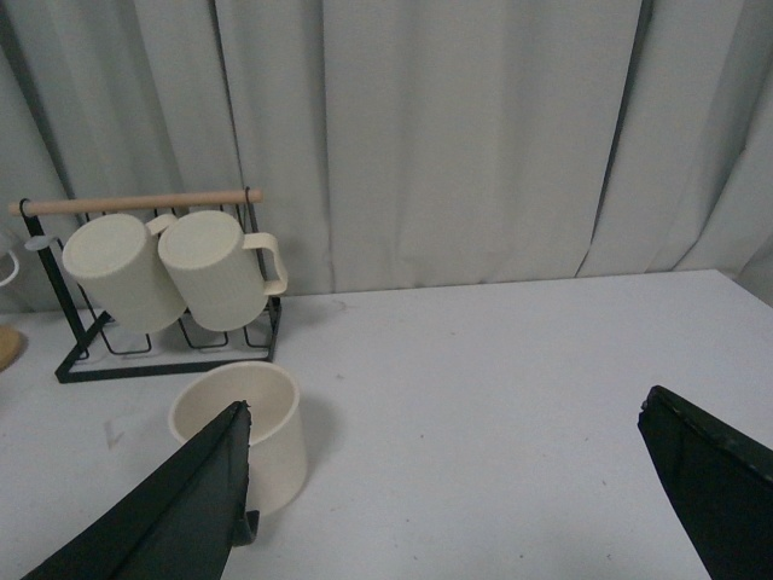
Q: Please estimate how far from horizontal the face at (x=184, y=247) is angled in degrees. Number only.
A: 28
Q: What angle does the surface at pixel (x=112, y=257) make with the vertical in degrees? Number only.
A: 62
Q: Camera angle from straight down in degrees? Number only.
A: 60
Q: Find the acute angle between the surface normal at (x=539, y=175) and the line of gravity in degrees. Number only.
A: 82
